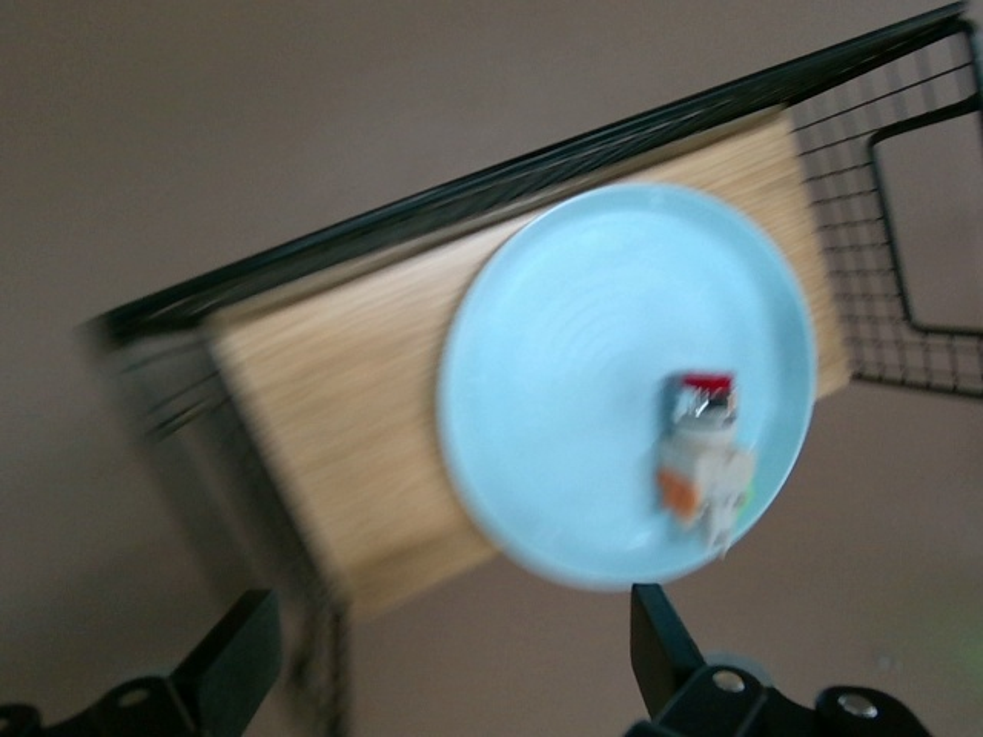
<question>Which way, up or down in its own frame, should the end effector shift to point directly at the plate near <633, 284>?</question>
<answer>Up</answer>
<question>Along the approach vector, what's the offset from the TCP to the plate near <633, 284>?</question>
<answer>12.6 centimeters</answer>
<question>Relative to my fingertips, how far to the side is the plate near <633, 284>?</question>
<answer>Right by 7.5 centimeters</answer>
